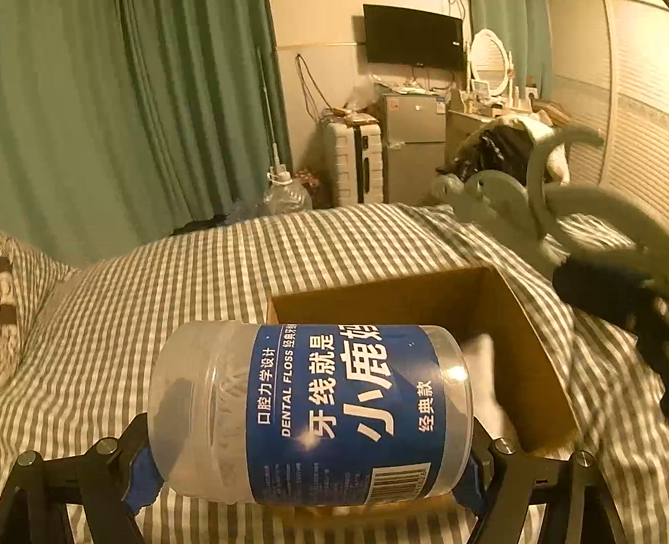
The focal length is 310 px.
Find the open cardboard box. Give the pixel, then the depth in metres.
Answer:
[541, 352], 0.202 metres

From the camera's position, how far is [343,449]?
0.06 m

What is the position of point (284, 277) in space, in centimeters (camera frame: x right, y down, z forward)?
(-7.2, 0.7, 44.2)

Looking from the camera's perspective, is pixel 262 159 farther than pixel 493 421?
Yes

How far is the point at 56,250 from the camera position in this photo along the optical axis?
74.8cm

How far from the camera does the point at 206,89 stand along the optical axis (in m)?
1.67

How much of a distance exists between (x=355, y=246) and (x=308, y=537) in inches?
15.66

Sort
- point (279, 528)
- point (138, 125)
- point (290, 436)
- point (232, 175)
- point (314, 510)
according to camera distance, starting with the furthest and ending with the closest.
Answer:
point (232, 175), point (138, 125), point (279, 528), point (314, 510), point (290, 436)

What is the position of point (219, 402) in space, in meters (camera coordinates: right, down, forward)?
(-0.026, 0.030, 0.064)

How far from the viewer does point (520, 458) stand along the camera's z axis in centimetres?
6.4

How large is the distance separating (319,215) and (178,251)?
27.1cm

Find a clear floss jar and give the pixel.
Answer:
[313,413]

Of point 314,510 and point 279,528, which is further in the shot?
point 279,528

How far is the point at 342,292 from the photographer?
0.28 metres

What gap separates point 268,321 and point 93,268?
54.9 centimetres

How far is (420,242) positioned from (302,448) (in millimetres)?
466

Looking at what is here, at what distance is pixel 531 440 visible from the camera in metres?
0.20

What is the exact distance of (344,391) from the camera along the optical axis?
0.07 meters

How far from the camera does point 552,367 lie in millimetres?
187
